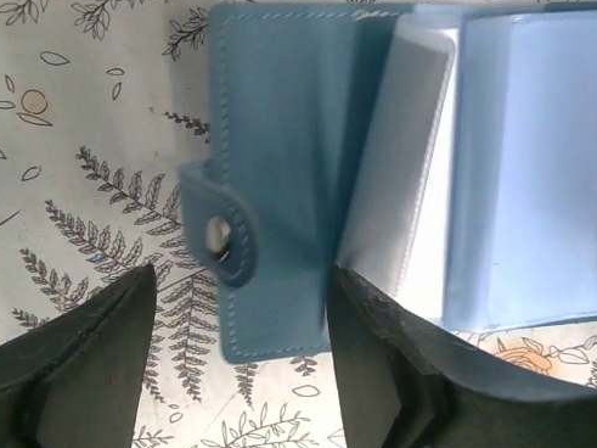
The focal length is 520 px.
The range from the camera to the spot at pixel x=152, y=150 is 0.156 metres.
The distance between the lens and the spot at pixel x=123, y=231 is 0.161 metres.
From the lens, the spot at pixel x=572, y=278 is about 0.177 metres away.
